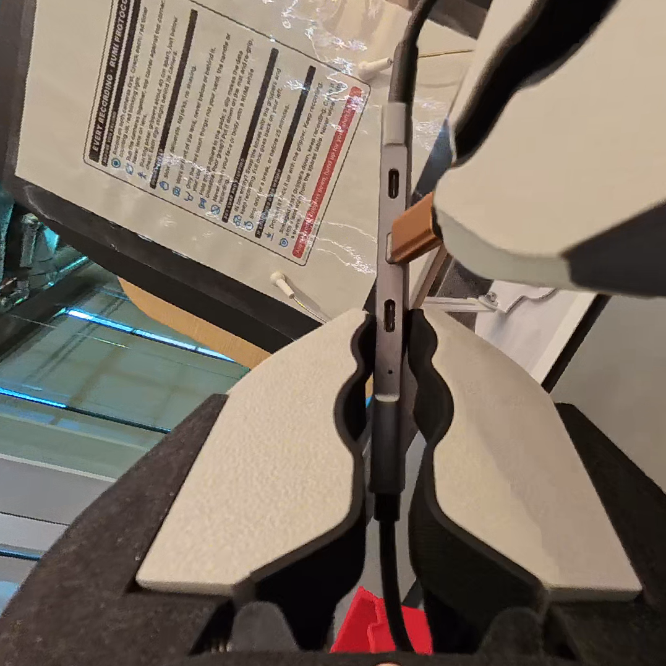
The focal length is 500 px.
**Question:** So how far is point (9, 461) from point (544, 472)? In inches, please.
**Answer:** 141.0 inches

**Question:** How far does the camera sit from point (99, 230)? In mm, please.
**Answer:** 406 millimetres

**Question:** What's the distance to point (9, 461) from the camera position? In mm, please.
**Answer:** 3077 millimetres

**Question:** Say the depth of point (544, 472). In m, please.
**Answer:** 0.075 metres

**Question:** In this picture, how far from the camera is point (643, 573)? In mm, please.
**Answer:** 59 millimetres

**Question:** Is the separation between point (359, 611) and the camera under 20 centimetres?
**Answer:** no

